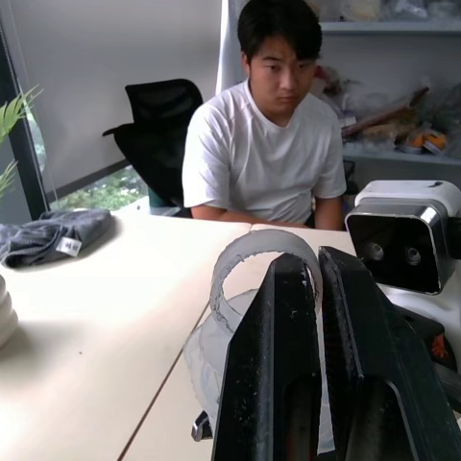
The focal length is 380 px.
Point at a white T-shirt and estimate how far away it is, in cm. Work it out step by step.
Pixel: (254, 167)
Edge pixels: (186, 139), (342, 164)
Apparent size = √((342 - 186)² + (164 - 139)²) = 158 px
Physical size ≈ 45.7 cm
Distance = focal length · physical size / apparent size = 380 · 45.7 / 158 = 109.9 cm
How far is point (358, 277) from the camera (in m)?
0.081
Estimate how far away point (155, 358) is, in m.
0.412
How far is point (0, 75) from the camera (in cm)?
91.3
